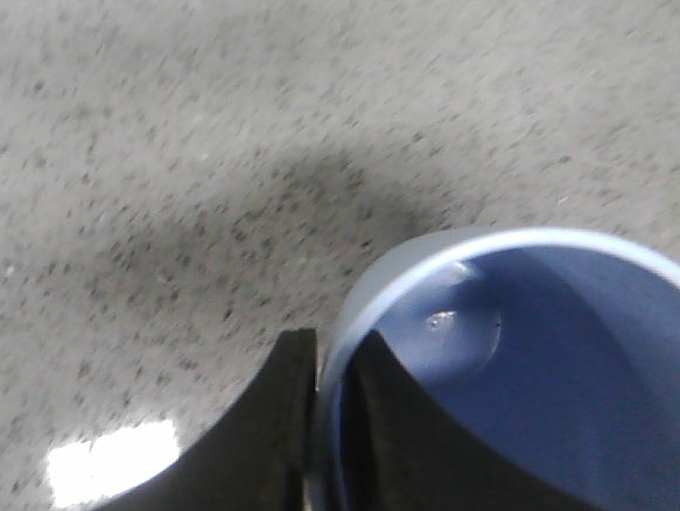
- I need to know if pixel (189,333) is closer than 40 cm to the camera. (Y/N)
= Y
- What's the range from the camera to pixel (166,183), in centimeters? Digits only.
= 20.8
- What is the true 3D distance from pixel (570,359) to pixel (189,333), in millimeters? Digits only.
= 128
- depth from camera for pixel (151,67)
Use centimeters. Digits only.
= 20.8
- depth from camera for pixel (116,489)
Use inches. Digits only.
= 8.0
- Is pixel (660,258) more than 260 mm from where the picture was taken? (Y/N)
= N
